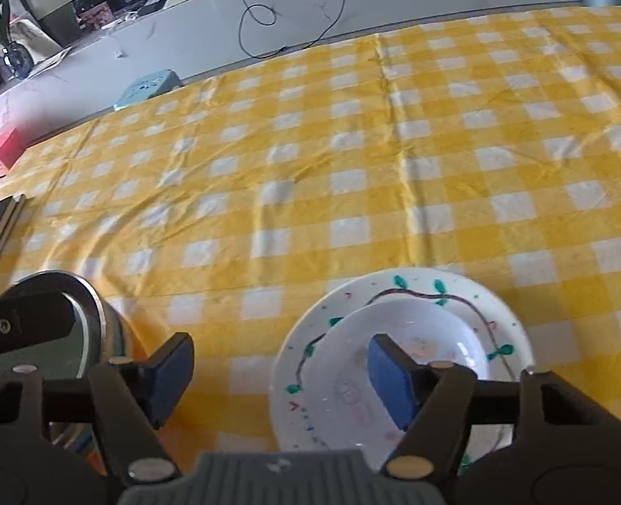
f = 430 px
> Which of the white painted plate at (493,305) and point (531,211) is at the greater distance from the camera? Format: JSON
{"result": "point (531,211)"}
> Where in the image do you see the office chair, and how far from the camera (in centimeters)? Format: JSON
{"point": null, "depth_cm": null}
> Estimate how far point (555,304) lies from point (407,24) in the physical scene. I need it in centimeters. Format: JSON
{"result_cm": 143.6}
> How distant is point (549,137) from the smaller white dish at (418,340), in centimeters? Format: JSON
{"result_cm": 22.4}
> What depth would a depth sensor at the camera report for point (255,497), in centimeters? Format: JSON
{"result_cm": 5.1}
